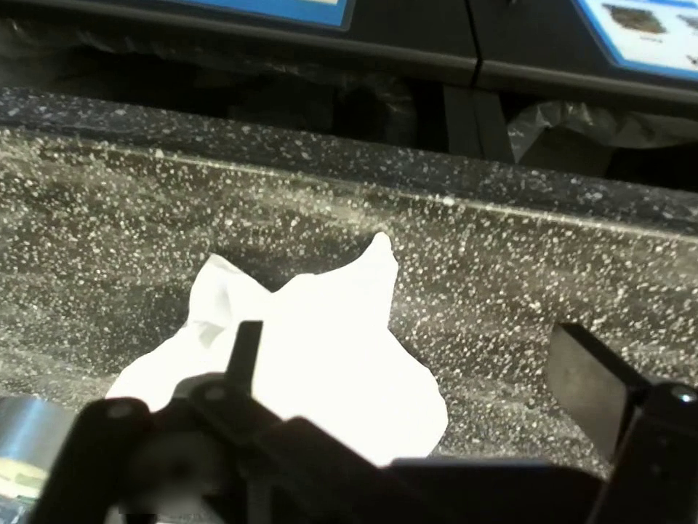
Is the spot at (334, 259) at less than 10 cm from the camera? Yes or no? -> No
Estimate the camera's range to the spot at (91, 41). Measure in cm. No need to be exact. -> ~39 cm
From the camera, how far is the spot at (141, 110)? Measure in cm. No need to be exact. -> ~23 cm
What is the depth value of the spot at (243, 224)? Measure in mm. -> ~253 mm
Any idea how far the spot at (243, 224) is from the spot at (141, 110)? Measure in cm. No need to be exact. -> ~7 cm
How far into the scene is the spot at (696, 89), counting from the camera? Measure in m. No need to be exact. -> ~0.37 m
